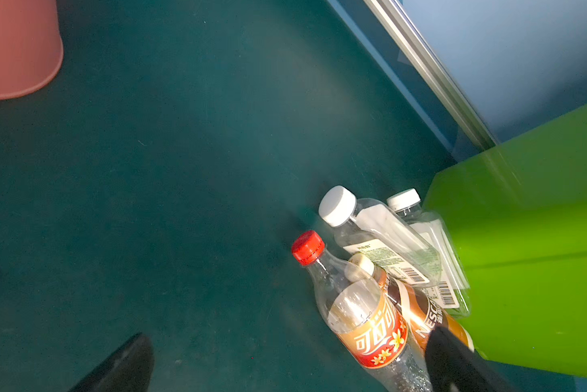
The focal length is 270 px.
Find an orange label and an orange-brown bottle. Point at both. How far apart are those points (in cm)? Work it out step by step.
Orange label: pixel (376, 341), depth: about 23.2 cm
Orange-brown bottle: pixel (425, 314), depth: about 28.4 cm
Difference in the image plane: about 6.8 cm
Depth difference = 28.4 - 23.2 = 5.2 cm
Total distance = sqrt(difference in the image plane^2 + depth difference^2) = sqrt(6.8^2 + 5.2^2) = 8.6 cm
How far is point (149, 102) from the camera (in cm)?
24.1
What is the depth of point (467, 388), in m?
0.071
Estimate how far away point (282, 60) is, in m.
0.354
